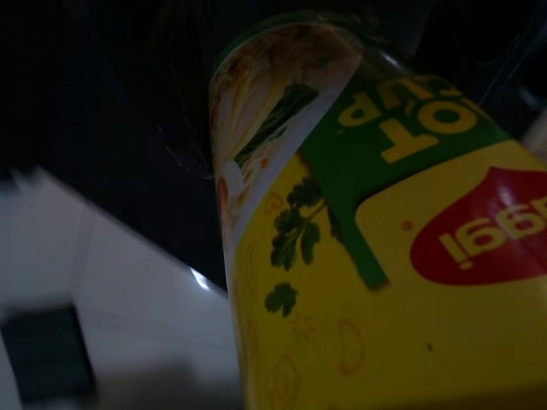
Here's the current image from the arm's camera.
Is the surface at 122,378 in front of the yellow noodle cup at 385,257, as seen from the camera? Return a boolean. false
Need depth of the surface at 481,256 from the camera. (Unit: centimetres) 5.0 centimetres.
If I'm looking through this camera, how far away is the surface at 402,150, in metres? Estimated at 0.059 metres.
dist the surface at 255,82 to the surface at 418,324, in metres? Looks like 0.057 metres.
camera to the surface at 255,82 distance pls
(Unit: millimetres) It's about 74 millimetres away.
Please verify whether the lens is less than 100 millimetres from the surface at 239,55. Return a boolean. true
